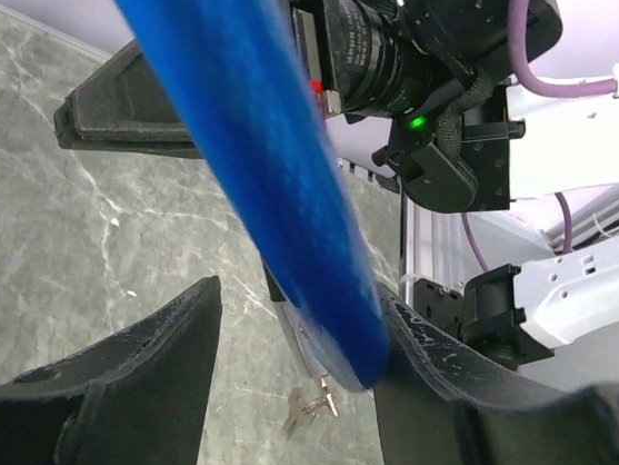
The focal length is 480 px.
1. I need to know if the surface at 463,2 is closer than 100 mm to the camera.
no
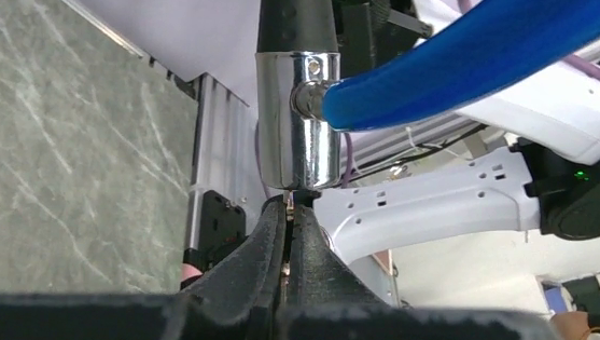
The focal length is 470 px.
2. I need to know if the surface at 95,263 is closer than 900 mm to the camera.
yes
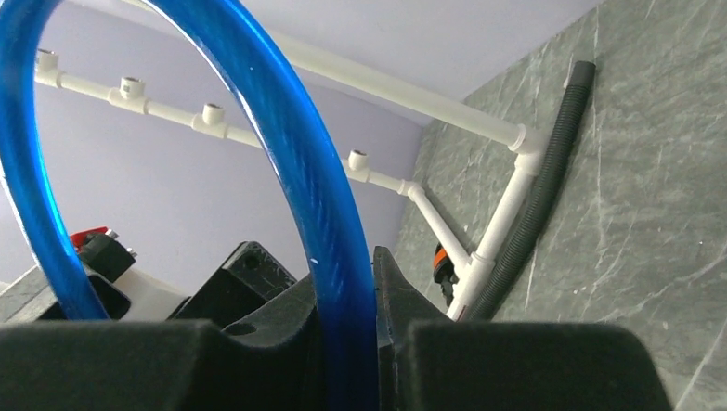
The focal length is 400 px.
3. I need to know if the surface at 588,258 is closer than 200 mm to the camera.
no
